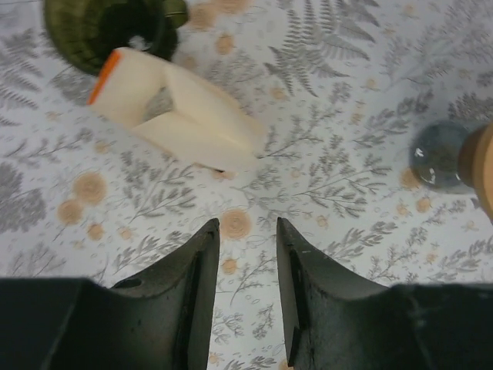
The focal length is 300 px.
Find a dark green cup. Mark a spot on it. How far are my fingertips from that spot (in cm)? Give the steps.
Where the fingertips would meet: at (247, 225), depth ≈ 14.9 cm
Dark green cup: at (77, 31), depth ≈ 28.7 cm
Ahead = object depth - fingertip depth = 28.7 - 14.9 = 13.8 cm
Right of the fingertips ≈ -16.5 cm
Down from the fingertips ≈ -16.8 cm
Distance = √(ahead² + right² + down²) = √(13.8² + (-16.5)² + (-16.8)²) = 27.3 cm
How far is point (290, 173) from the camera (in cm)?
36.4
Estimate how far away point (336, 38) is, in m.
0.34
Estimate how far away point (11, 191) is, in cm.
36.7
